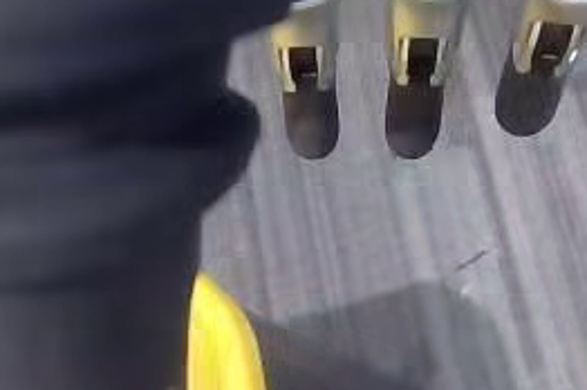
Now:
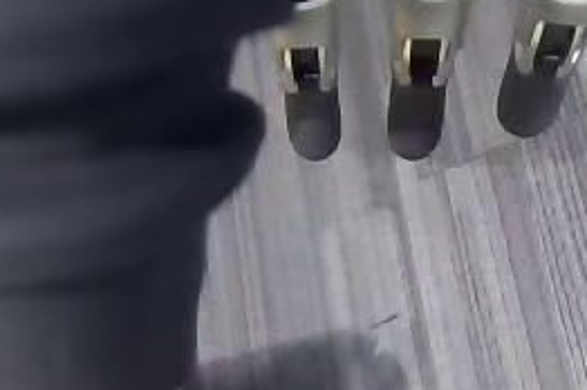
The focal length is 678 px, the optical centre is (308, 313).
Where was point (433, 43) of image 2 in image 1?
on the gripper
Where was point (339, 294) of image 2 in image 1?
[419, 237]
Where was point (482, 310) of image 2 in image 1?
[578, 240]
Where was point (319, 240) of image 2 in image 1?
[393, 184]
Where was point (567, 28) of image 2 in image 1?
on the gripper
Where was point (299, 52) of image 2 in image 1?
on the gripper
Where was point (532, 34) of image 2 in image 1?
on the gripper
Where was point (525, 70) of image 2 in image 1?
on the gripper
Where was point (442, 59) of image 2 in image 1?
on the gripper
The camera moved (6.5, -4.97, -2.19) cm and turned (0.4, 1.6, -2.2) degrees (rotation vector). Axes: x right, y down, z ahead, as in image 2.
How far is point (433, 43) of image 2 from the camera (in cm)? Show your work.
Same point in image 1: it moves with the camera, so can't triangulate
Depth ≈ 14.6 cm
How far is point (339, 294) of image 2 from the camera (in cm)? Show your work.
Same point in image 1: (419, 237)
Lens distortion: small
Without the rotation = (419, 237) rotated by (-0.4, -1.6, 2.2) degrees = (402, 246)
Disparity in x = 402 - 339 = 63 px
Pixels from centre = 402 - 308 = 94 px
Depth = (focal length * move right - pixels from centre * move ahead) / disparity = (678 * 6.5 - 94 * (-2.19)) / 63 = (4407 - (-205.86)) / 63 = 4612.86 / 63 = 73.2 cm
